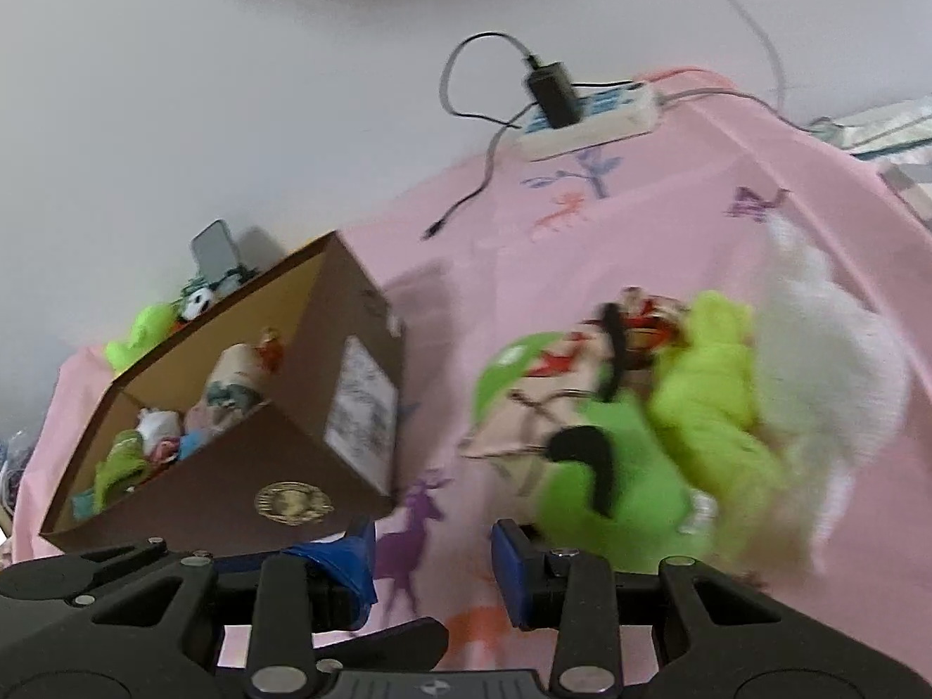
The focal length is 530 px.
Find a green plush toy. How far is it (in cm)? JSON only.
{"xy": [608, 494], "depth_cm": 17.4}
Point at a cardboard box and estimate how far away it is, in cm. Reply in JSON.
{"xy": [307, 463], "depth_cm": 27.2}
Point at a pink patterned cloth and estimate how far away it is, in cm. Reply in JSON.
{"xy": [659, 212], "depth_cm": 36.5}
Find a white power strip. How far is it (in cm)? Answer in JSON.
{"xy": [624, 110], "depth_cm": 45.6}
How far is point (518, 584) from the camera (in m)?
0.098
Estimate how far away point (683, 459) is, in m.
0.204
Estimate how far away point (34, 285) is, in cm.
74.7
